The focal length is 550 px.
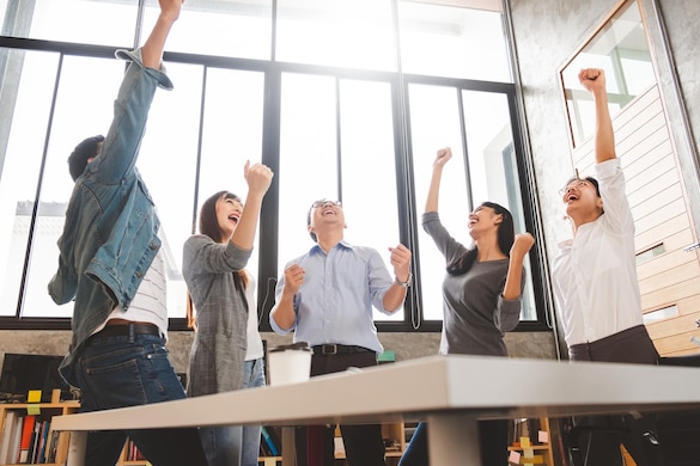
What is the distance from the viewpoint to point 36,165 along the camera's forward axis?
409cm

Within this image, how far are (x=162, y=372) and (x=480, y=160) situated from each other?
4.13m

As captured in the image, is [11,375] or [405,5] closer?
[11,375]

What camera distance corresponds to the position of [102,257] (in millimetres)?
1157

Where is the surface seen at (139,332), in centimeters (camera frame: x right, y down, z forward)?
(-45, 21, 116)

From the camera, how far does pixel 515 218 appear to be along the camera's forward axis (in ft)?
15.6

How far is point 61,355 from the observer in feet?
11.7

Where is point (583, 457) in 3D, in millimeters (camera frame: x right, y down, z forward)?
(686, 659, 1603)

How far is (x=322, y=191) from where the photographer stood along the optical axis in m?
4.43

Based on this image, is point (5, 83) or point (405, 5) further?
point (405, 5)

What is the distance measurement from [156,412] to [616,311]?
1.50 meters

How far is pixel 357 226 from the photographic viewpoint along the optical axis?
14.4 ft

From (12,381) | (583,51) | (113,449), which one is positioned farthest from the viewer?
(583,51)

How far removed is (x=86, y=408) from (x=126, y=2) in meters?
4.44

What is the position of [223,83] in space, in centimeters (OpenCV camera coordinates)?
(-106, -126, 458)

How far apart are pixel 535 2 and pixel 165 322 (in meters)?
4.59

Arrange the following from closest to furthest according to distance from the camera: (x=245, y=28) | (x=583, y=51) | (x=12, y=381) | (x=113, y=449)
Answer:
1. (x=113, y=449)
2. (x=12, y=381)
3. (x=583, y=51)
4. (x=245, y=28)

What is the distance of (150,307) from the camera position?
1231 mm

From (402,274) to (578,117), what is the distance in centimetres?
311

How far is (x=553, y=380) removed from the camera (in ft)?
1.11

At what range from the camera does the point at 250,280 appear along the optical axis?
173 cm

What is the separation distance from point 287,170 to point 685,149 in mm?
2771

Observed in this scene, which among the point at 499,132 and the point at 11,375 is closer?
the point at 11,375
